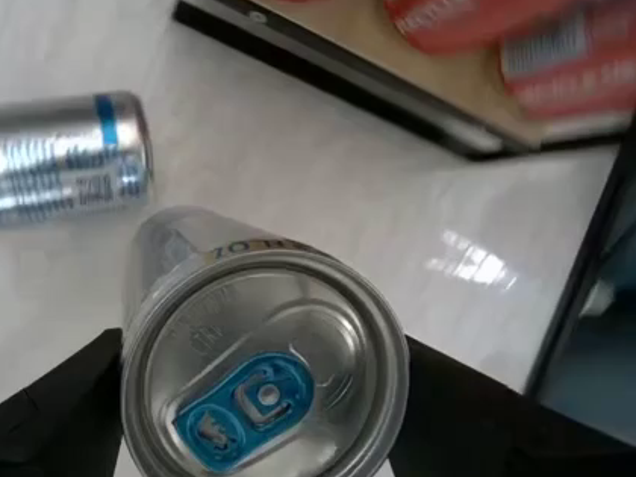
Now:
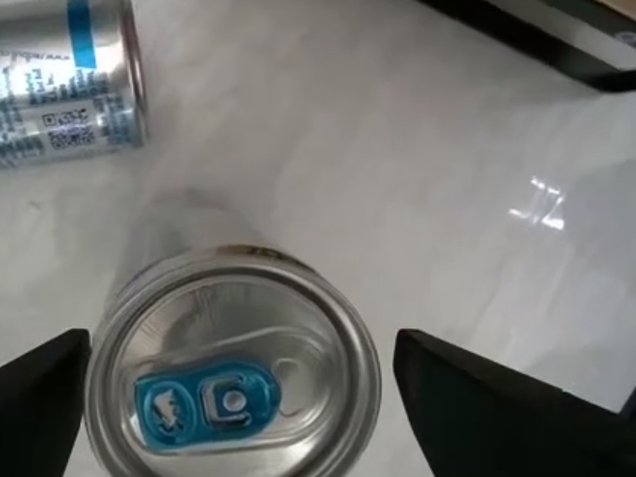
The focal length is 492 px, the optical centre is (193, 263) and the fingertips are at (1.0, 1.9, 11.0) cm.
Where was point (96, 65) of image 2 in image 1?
[118, 142]
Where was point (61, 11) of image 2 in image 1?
[90, 103]
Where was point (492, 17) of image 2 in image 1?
[393, 111]
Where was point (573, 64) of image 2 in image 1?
[449, 143]
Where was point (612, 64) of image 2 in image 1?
[473, 144]
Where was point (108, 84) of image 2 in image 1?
[127, 155]
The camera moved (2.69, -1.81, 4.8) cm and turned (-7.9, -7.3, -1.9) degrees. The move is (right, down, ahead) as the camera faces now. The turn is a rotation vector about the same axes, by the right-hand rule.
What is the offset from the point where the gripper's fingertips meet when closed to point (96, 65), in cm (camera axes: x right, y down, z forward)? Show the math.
Same point in image 1: (118, 142)
Lens distortion: small
Without the rotation = (118, 142) rotated by (7.9, 7.3, 1.9) degrees = (185, 67)
Disparity in x = 185 - 96 = 89 px
Pixels from centre = 185 - 193 = -8 px
Depth = (focal length · move right - pixels from centre · move ahead) / disparity = (492 · 2.69 - (-8) · 4.8) / 89 = (1323.48 - (-38.4)) / 89 = 1361.88 / 89 = 15.3 cm
Right of the camera = (x - centre x) · depth / focal length = (96 - 193) · 15.3 / 492 = -3.0 cm
Down from the camera = (y - centre y) · depth / focal length = (65 - 263) · 15.3 / 492 = -6.2 cm
From the fingertips = (right, down, depth) - fingertips = (-3.0, -6.2, 15.3) - (1.0, 1.9, 11.0) = (-4.0, -8.1, 4.3) cm
Between the fingers? no
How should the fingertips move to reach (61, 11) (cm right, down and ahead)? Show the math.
Same point in image 1: (90, 103)
Lens distortion: small
Without the rotation = (90, 103) rotated by (7.9, 7.3, 1.9) degrees = (157, 25)
Disparity in x = 157 - 61 = 96 px
Pixels from centre = 157 - 193 = -36 px
Depth = (focal length · move right - pixels from centre · move ahead) / disparity = (492 · 2.69 - (-36) · 4.8) / 96 = (1323.48 - (-172.8)) / 96 = 1496.28 / 96 = 15.6 cm
Right of the camera = (x - centre x) · depth / focal length = (61 - 193) · 15.6 / 492 = -4.2 cm
Down from the camera = (y - centre y) · depth / focal length = (11 - 263) · 15.6 / 492 = -8.0 cm
From the fingertips = (right, down, depth) - fingertips = (-4.2, -8.0, 15.6) - (1.0, 1.9, 11.0) = (-5.2, -9.9, 4.6) cm
Between the fingers? no
